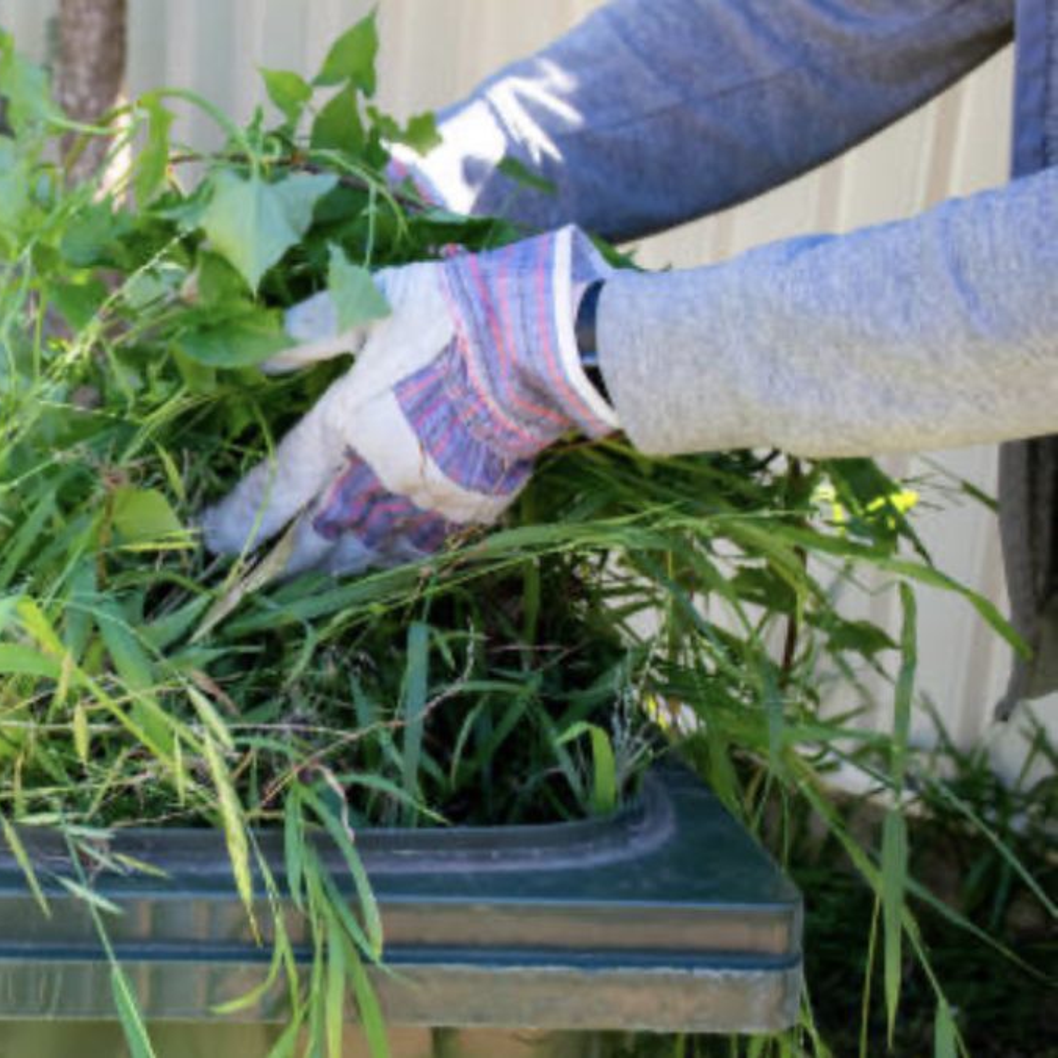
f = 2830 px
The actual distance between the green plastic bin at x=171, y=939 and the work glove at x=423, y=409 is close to one foot.
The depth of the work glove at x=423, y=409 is four feet.
